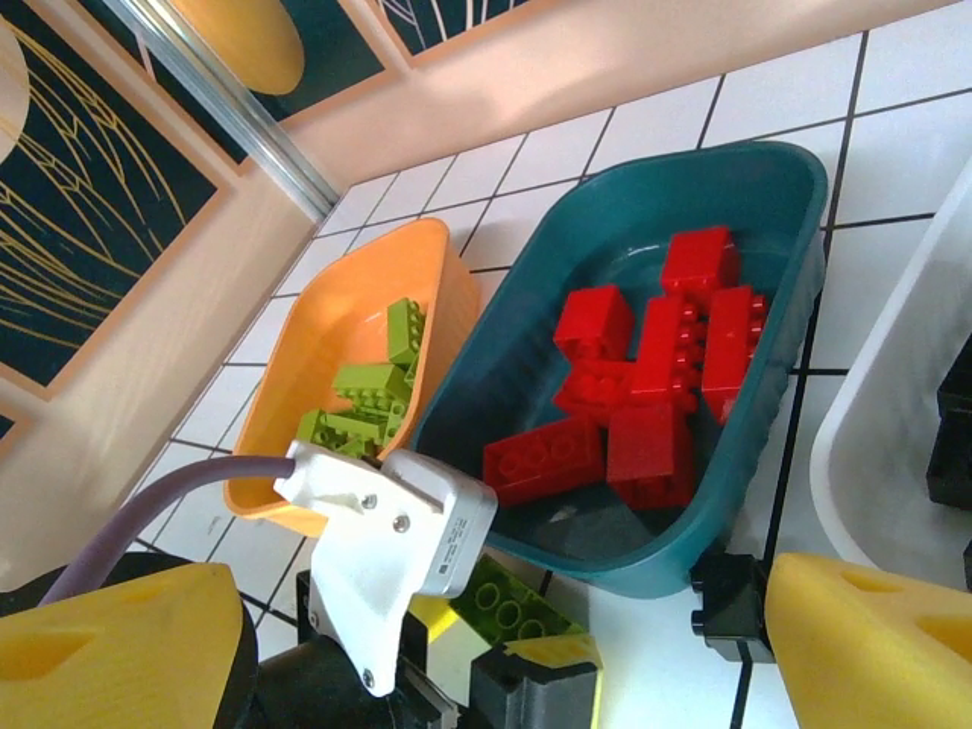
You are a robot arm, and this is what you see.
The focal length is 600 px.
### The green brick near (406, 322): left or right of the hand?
I'd say left.

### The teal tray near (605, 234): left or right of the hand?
I'd say right.

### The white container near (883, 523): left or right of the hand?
I'd say right.

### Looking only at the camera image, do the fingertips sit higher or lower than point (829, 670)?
The fingertips are higher in the camera image.

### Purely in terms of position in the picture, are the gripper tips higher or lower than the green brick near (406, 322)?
In the picture, the gripper tips appear lower than the green brick near (406, 322).

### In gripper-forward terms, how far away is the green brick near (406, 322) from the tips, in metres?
Around 0.357 metres to go.

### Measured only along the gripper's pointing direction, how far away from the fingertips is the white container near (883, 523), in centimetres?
Roughly 11.2 centimetres ahead of the tips.

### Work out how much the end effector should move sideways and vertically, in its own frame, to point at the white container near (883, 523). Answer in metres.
Move the gripper 0.151 metres right and 0.083 metres down.

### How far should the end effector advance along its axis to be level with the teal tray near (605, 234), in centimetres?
The teal tray near (605, 234): 32.6 centimetres.

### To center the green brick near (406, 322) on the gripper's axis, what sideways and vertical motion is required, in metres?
The in-plane displacement from the gripper axis to the green brick near (406, 322) amounts to 0.064 metres left and 0.099 metres down.

